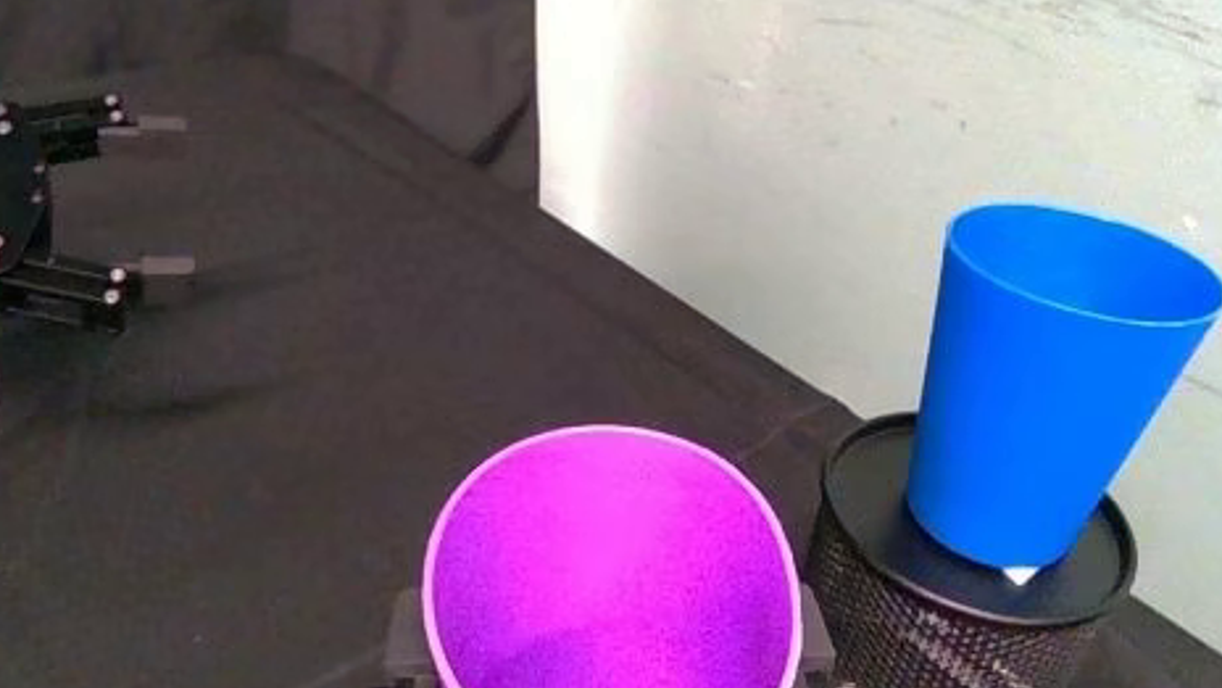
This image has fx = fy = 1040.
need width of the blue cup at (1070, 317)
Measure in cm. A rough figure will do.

5

